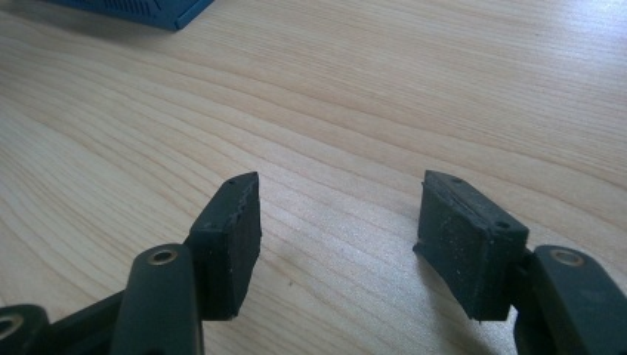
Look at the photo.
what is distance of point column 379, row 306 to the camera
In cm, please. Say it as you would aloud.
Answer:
ten centimetres
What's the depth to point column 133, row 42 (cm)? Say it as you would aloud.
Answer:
twenty-two centimetres
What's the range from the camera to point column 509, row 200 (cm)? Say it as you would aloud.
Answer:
eleven centimetres
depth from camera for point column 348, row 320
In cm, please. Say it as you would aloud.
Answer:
ten centimetres
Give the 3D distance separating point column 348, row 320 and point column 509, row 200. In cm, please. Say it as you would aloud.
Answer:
seven centimetres
